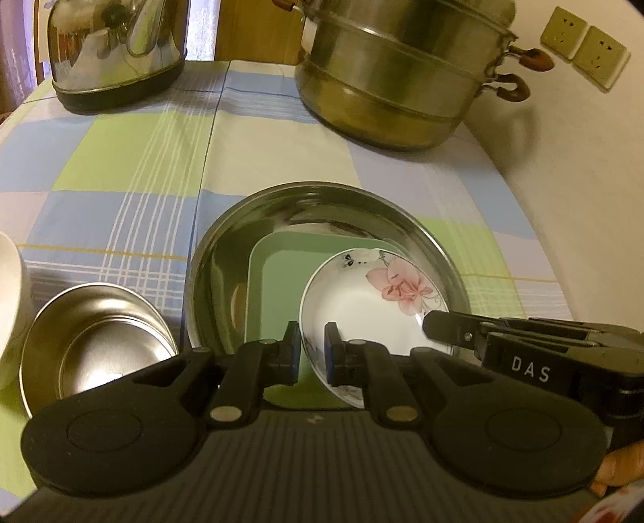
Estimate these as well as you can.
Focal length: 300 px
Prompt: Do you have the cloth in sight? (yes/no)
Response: yes

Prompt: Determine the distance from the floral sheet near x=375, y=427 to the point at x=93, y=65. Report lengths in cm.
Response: I don't see a floral sheet.

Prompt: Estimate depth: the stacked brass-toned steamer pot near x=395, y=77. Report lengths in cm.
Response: Depth: 28 centimeters.

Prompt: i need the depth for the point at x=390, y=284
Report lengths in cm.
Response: 19 centimeters from the camera.

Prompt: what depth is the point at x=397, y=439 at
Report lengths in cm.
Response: It's about 5 centimeters away.

